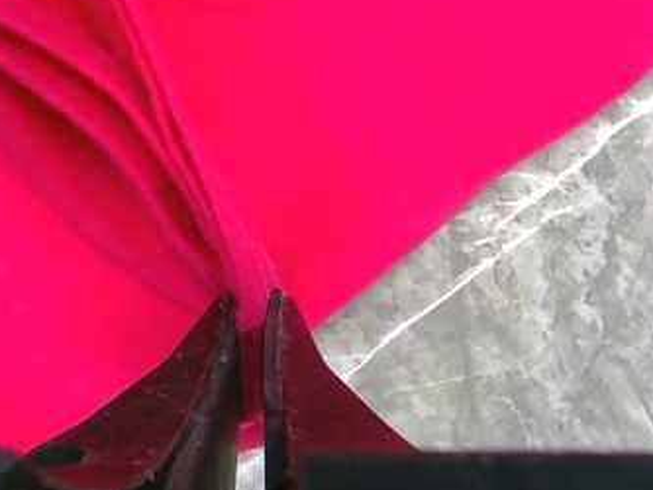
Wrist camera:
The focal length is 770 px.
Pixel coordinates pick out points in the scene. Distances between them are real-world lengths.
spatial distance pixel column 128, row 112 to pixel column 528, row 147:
11.9 centimeters.
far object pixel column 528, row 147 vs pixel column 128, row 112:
Pixel column 528, row 147.
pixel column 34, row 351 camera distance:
21.0 centimeters.
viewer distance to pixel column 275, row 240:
21.8 centimeters.
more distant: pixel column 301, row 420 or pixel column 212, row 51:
Pixel column 212, row 51.
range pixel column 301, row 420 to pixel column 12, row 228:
14.3 centimeters.
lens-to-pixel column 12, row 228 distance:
20.1 centimeters.
